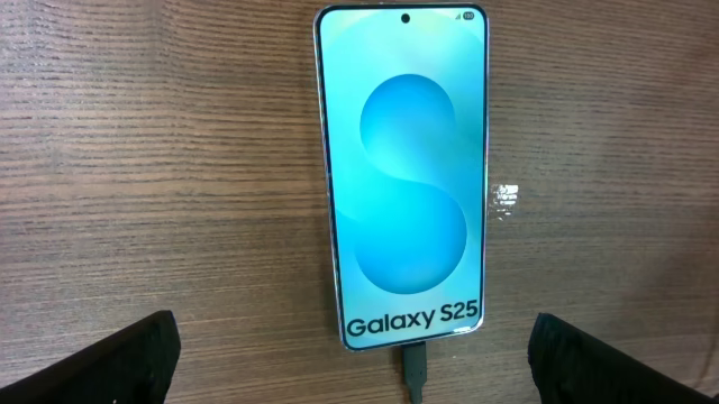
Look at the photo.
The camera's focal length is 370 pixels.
Along the camera's viewing axis, the phone at [400, 52] is 141 millimeters out.
The left/right gap between the gripper fingers and the phone at [400, 52] measures 16 millimeters to the right.
Seen from the wrist camera, the phone at [400, 52] sits off the gripper axis vertically, at 63 millimeters up.
